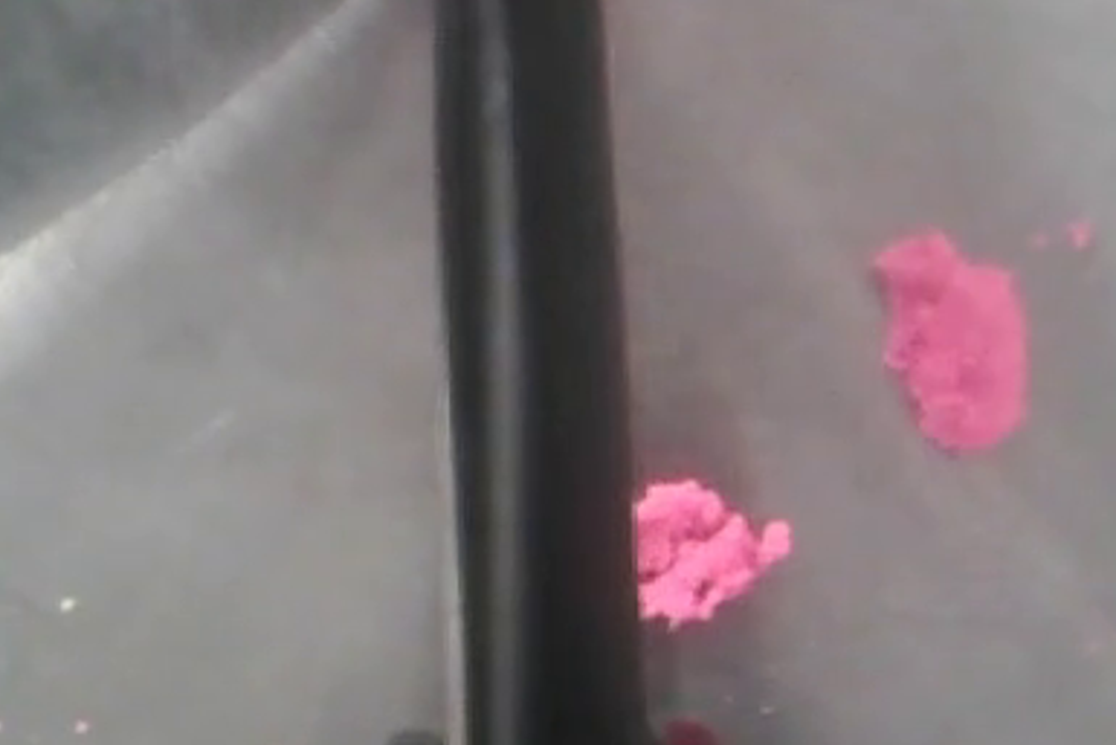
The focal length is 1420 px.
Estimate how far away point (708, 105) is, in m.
0.144
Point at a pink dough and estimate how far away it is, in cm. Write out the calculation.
Pixel: (958, 352)
Endpoints: (942, 233), (969, 452)
Size in the image = √((969 - 942)² + (452 - 233)²) = 221 px
Physical size ≈ 2.2 cm
Depth = focal length × physical size / size in the image = 1420 × 2.2 / 221 = 14.1 cm
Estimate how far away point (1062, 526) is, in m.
0.141
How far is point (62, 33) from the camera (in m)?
0.144
